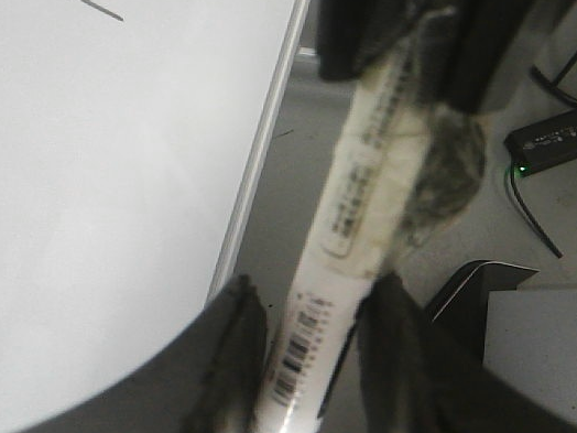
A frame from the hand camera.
- camera range to the spot at (182, 50): 38.4 centimetres
- estimated 3D distance, the green light at (522, 170) to the spot at (182, 50): 93.8 centimetres
- the spot at (110, 321) camera distance: 34.2 centimetres
